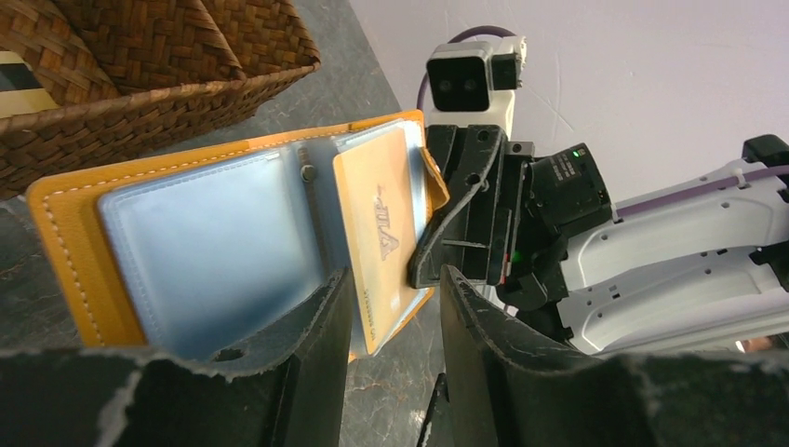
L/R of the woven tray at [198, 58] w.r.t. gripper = left
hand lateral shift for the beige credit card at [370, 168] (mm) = 10 to the left
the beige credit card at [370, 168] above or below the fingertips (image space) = above
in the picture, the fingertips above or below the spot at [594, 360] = above
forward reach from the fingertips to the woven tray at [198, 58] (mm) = 124
